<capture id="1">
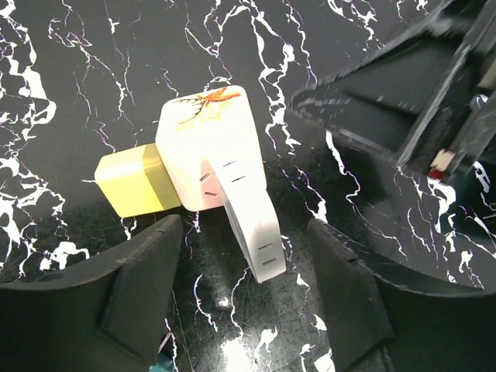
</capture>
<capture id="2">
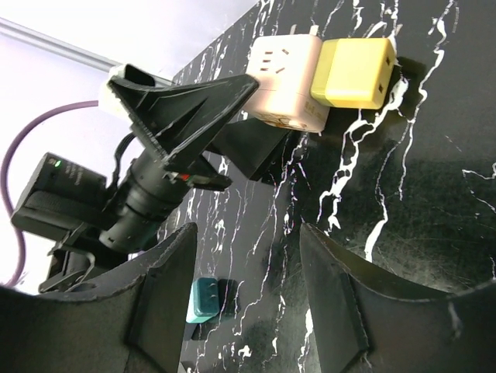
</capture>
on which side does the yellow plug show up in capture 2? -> right
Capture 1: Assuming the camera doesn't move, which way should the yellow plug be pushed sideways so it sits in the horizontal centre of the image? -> right
